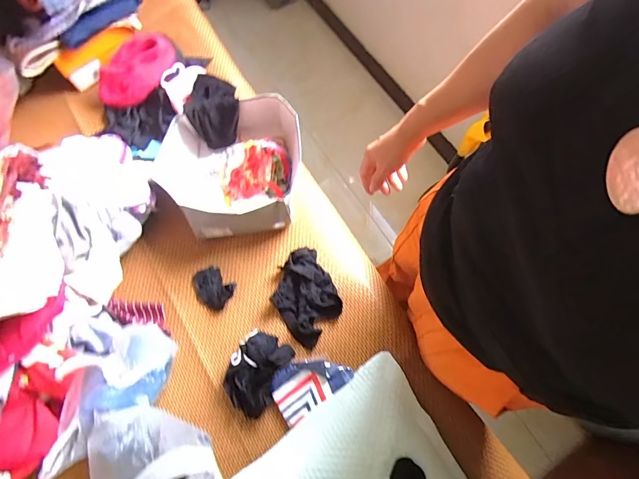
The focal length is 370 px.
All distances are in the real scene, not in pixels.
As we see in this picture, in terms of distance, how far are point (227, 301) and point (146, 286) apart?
190 millimetres

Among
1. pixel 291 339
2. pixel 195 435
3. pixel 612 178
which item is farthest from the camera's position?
pixel 291 339

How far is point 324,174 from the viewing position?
58.47 inches

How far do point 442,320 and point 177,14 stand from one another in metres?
1.218

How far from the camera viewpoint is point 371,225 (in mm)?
1478

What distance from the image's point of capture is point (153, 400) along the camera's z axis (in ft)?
2.331

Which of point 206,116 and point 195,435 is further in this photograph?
point 206,116

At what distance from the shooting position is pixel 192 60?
1.044 meters

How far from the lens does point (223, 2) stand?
2039 millimetres

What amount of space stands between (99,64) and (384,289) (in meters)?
1.021

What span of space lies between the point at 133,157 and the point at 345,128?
909mm

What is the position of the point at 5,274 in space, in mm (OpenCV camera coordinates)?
(-512, 58, 599)

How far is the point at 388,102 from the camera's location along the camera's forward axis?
1.637 meters

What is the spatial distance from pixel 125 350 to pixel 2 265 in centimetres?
24.1

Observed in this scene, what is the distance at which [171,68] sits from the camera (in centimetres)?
99.2

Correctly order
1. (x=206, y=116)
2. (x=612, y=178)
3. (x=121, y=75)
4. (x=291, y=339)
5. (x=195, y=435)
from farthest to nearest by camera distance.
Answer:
(x=121, y=75)
(x=206, y=116)
(x=291, y=339)
(x=195, y=435)
(x=612, y=178)

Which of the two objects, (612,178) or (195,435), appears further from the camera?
(195,435)

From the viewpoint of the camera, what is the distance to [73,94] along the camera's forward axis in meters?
1.072

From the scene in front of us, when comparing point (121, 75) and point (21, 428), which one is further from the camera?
point (121, 75)

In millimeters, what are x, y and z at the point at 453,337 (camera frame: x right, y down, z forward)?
(158, 115, 432)

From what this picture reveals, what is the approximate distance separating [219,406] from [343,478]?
299mm

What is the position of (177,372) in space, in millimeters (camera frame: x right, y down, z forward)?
(-288, 270, 746)

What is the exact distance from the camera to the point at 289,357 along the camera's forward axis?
73.9cm
